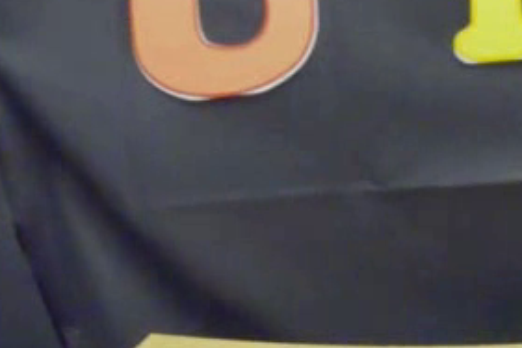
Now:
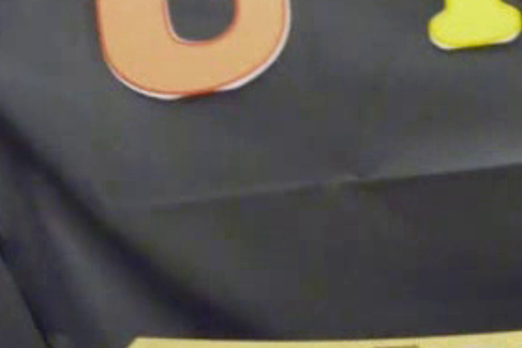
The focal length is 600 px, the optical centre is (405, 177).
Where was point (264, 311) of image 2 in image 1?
[278, 313]
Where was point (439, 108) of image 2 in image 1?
[459, 121]
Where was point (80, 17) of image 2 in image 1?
[113, 16]
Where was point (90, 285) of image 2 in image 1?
[106, 279]
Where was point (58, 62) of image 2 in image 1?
[88, 59]
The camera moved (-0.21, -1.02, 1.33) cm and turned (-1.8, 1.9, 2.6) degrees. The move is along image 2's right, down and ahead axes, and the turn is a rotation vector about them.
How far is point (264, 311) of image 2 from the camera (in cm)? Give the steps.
Match in image 1: (278, 313)
Lens distortion: too large to triangulate
Depth by eye ≈ 83.6 cm
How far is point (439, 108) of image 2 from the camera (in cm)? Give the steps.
Match in image 1: (459, 121)
Lens distortion: too large to triangulate
Depth by eye ≈ 75.1 cm
